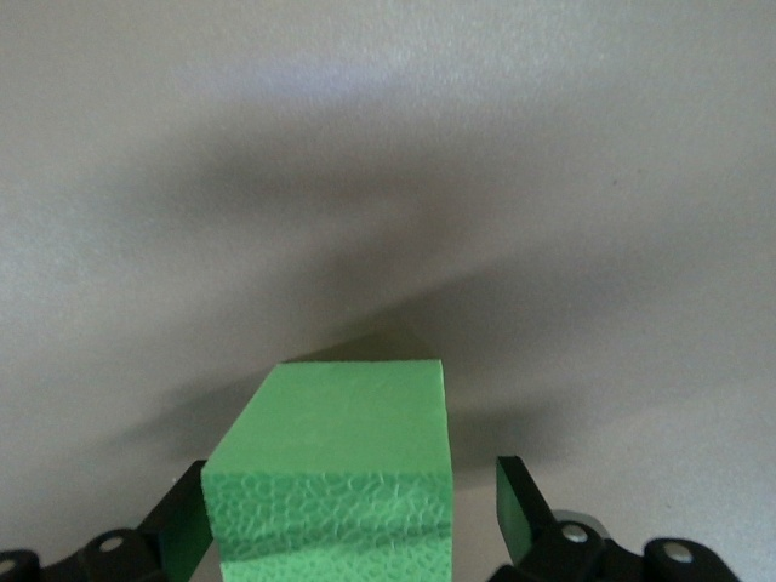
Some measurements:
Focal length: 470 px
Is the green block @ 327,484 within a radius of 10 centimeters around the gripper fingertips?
yes
